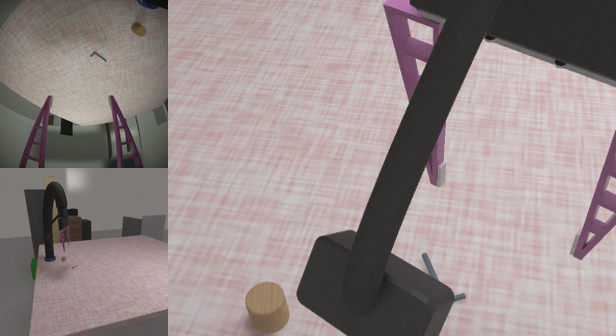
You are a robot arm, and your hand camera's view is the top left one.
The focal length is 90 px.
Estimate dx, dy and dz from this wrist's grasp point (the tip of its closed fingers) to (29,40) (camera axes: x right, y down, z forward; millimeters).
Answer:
(-153, -147, 60)

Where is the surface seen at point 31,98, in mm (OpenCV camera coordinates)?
(-330, 92, 457)

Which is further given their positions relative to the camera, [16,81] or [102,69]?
[16,81]

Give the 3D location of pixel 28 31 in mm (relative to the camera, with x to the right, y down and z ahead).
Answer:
(-151, -145, 168)

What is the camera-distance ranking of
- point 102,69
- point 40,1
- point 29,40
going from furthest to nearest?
point 102,69, point 29,40, point 40,1

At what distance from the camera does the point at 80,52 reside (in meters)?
0.242

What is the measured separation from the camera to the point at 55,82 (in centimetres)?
34.5

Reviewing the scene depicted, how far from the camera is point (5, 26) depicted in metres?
0.130

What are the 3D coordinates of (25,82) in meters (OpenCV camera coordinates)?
(-0.274, -0.007, 0.335)

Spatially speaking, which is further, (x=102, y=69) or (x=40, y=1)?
(x=102, y=69)

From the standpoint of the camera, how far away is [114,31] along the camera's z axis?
0.619 feet

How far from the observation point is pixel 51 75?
0.309 m

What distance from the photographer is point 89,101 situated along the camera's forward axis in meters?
0.491

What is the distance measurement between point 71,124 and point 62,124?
1.057ft

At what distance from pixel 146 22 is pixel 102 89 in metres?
0.330

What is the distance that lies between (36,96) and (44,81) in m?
0.163

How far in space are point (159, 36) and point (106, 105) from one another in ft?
1.627

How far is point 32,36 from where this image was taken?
7.13 inches

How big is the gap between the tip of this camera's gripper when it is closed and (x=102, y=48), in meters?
0.172

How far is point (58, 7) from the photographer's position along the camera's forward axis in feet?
0.438

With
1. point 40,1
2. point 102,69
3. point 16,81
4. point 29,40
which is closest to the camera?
point 40,1

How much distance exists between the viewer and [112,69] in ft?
0.987

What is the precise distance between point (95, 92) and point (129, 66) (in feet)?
0.659

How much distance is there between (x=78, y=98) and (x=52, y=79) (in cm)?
18.8

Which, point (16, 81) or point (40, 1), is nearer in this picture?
point (40, 1)

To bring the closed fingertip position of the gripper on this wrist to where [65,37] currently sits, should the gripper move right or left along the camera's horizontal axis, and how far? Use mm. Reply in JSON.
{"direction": "left", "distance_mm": 43}

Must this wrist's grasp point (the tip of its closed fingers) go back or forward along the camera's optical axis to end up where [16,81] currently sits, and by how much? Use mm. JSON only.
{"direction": "forward", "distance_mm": 192}
